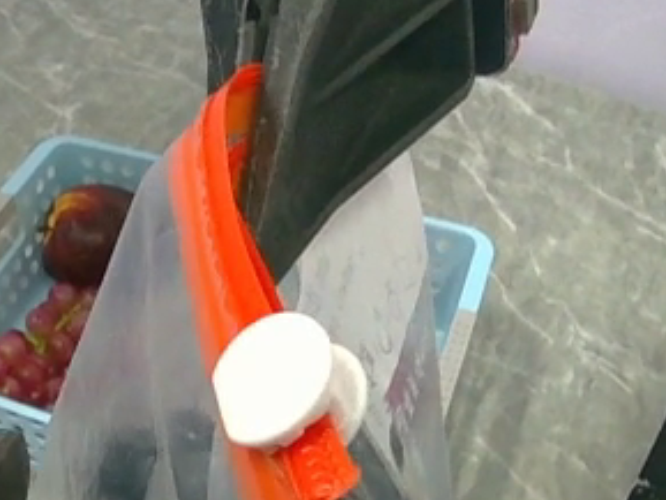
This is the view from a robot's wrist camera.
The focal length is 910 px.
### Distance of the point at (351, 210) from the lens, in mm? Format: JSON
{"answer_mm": 218}

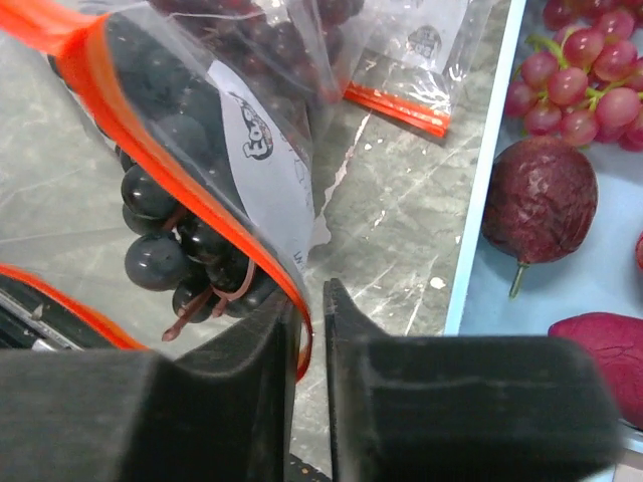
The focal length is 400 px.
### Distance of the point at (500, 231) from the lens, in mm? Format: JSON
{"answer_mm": 188}

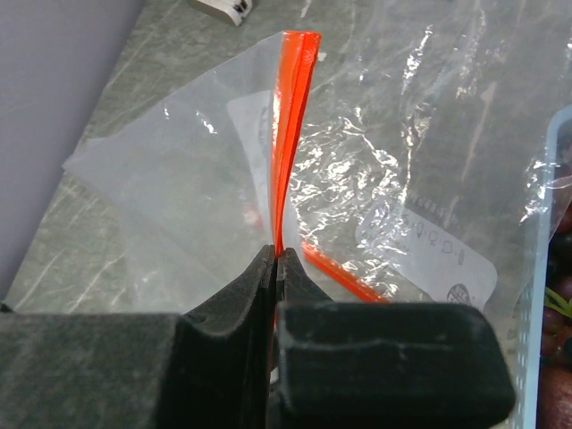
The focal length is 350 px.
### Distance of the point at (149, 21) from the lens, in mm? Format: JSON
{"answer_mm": 517}

